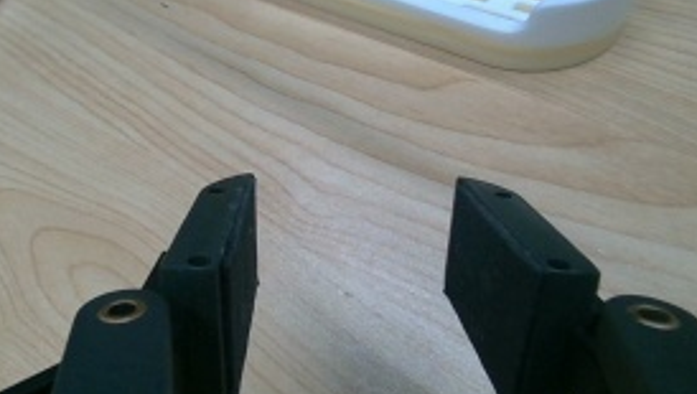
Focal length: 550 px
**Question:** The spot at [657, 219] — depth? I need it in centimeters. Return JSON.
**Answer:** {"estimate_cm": 15.1}

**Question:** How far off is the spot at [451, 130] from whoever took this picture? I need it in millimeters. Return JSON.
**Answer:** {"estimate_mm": 178}

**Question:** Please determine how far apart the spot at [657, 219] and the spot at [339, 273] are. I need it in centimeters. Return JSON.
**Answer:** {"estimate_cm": 8.5}

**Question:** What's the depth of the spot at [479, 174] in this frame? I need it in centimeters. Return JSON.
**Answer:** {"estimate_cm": 16.6}

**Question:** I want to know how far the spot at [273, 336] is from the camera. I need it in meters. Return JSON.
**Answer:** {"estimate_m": 0.139}

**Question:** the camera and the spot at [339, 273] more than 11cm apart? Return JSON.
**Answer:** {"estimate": true}

